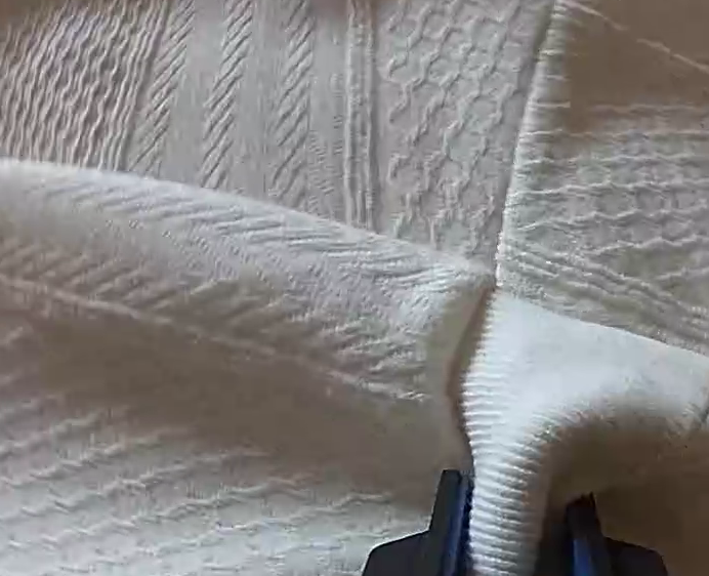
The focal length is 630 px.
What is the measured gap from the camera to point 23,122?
0.595 feet

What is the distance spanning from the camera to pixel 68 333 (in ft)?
0.440

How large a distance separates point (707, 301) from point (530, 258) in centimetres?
4.3

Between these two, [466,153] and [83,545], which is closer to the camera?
[83,545]

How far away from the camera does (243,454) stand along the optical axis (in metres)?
0.128

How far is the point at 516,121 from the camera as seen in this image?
5.88 inches

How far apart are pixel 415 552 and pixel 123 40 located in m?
0.175

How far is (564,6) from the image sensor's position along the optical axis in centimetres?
15.1

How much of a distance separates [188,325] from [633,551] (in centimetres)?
9.4

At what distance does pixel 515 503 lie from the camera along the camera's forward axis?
97 mm

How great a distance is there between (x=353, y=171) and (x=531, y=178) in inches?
1.69

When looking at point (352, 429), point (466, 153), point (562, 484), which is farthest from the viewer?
point (466, 153)

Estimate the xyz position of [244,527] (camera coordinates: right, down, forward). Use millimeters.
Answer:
(-23, 45, 117)

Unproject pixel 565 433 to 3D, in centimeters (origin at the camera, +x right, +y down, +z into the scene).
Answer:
(3.4, 2.4, 9.9)

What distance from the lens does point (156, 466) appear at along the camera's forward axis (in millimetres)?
127

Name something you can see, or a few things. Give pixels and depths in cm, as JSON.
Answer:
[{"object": "sweater", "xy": [105, 370], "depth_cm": 13.3}]

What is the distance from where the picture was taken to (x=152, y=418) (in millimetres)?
133

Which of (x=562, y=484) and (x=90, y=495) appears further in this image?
(x=90, y=495)
